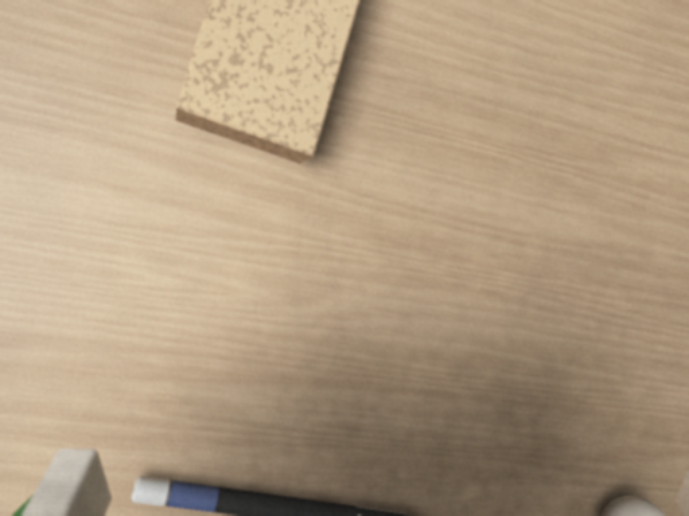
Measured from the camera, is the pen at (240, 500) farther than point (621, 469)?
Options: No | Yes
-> No
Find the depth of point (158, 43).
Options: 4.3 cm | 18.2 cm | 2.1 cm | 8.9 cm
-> 18.2 cm
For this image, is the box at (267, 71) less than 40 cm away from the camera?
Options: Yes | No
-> Yes
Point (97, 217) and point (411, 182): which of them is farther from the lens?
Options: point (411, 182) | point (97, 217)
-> point (411, 182)
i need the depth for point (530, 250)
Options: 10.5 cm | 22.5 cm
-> 22.5 cm
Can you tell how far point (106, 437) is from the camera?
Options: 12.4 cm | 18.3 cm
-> 18.3 cm
